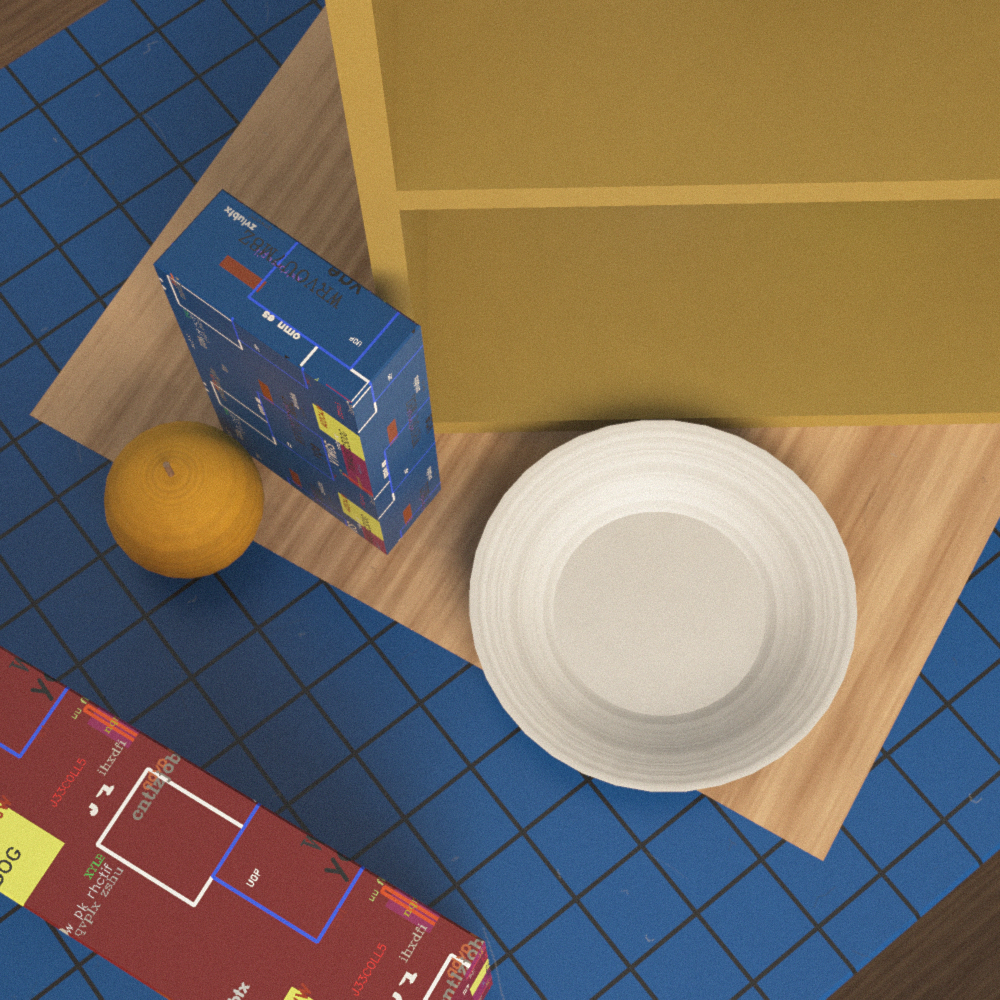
farther from camera: the box at (306,368) than the plate at (663,606)? Yes or no? No.
Tell me the distance from the viewpoint to the point at (759,497). Answer in millimeters. 720 millimeters.
Between the plate at (663,606) and the box at (306,368), how far is it in millimeters? 205 millimeters.
camera to the point at (571,673) longer than camera to the point at (346,367)? Yes or no? Yes.
Is the point at (575,525) more in the foreground than the point at (423,78)? Yes or no? No.
Say the depth of the point at (829,296). Answer in millimeters. 753 millimeters.
From where this photo was taken, how far away is the point at (580,467) in millimeters? 723 millimeters.
